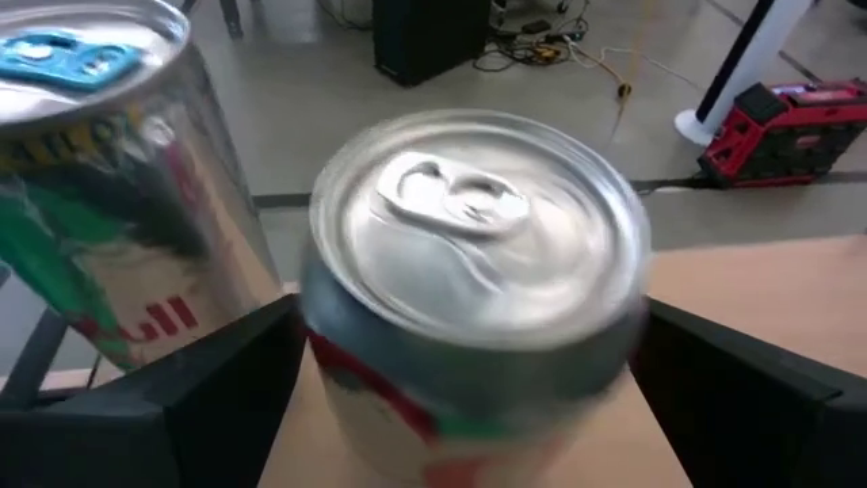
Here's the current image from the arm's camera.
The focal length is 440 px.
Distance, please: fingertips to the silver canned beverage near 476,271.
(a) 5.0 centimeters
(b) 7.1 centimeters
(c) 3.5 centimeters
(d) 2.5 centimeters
(c) 3.5 centimeters
